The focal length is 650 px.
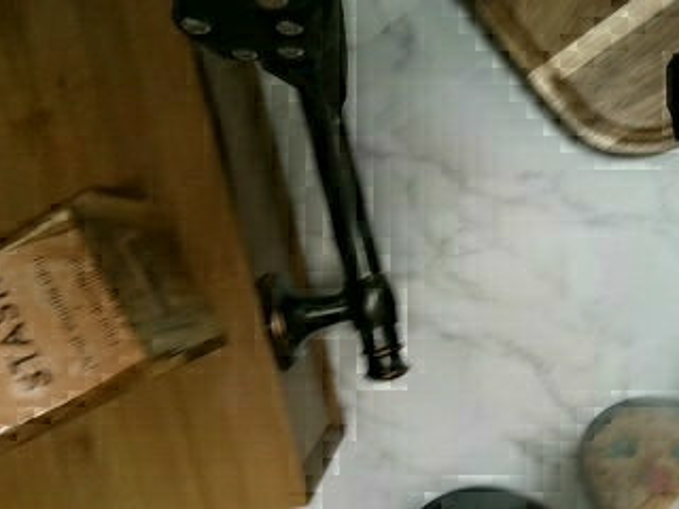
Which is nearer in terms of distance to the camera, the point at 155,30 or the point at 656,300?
the point at 155,30

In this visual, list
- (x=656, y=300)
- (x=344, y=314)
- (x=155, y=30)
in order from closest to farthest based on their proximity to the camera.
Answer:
(x=155, y=30) → (x=344, y=314) → (x=656, y=300)

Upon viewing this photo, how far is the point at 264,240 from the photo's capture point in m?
0.363

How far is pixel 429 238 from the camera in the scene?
16.43 inches

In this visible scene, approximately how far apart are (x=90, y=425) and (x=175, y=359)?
0.297ft

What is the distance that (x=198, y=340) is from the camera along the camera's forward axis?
28.0 centimetres

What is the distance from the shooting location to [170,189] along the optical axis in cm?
30.8

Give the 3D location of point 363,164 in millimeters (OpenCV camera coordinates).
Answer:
(16, -58, 422)

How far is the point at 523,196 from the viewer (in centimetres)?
40.7

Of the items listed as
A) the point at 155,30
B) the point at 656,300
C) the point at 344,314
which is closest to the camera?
the point at 155,30

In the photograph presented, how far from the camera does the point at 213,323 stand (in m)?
0.301

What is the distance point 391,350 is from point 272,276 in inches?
2.87

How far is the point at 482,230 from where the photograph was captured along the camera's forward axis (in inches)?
16.22

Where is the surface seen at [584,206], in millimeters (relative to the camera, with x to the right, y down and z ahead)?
(153, -30, 401)

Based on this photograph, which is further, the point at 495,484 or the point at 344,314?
the point at 495,484

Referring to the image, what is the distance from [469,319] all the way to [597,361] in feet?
0.272

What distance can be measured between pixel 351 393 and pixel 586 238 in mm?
180

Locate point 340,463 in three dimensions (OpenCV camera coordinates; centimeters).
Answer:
(0.1, 13.7, 43.1)

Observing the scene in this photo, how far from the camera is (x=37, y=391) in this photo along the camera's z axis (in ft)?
0.870

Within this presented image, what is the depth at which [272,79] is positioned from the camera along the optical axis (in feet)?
1.403

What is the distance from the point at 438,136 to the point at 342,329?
0.139m

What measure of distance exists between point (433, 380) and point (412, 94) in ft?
0.605
